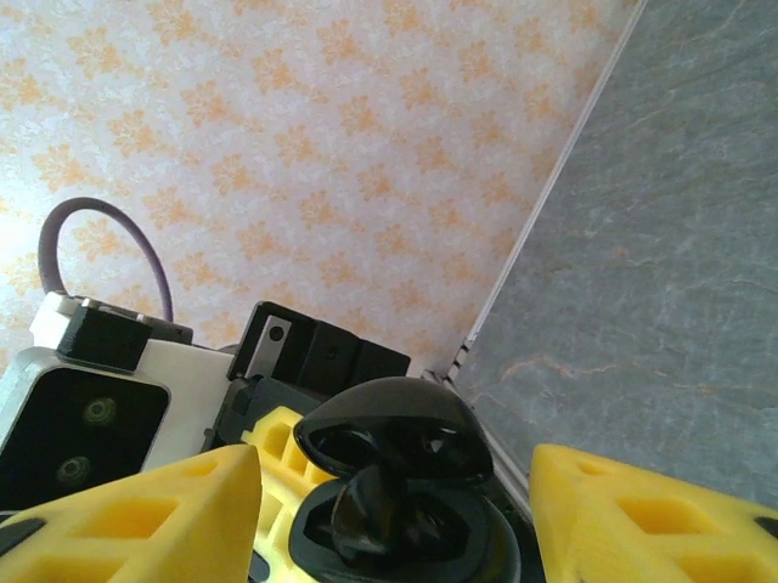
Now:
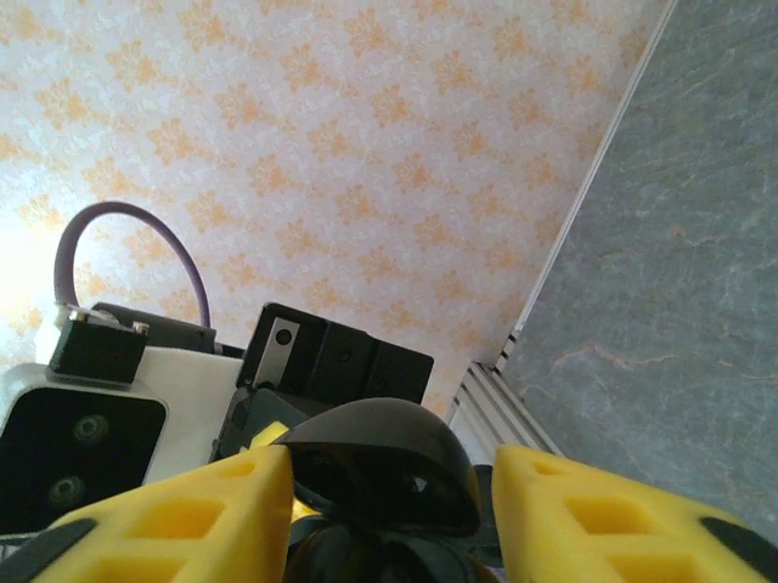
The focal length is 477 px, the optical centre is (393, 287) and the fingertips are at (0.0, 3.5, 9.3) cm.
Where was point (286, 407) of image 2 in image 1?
[291, 393]
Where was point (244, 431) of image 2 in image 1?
[246, 417]
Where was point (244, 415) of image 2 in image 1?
[246, 402]
